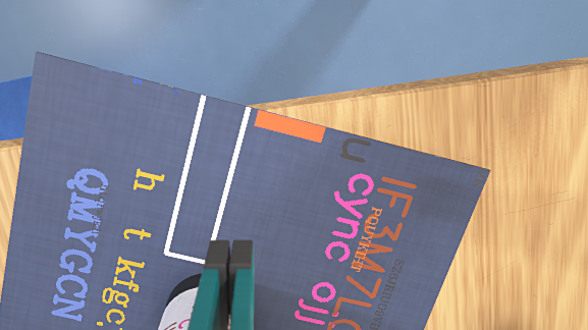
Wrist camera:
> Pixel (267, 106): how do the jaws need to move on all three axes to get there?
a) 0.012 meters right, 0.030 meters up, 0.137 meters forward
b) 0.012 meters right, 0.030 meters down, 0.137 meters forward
a
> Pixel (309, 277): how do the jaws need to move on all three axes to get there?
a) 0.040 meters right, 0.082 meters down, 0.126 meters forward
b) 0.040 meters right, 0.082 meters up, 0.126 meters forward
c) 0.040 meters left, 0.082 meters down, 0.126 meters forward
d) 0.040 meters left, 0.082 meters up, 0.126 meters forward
a
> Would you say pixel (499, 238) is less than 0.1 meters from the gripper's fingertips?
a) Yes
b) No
b
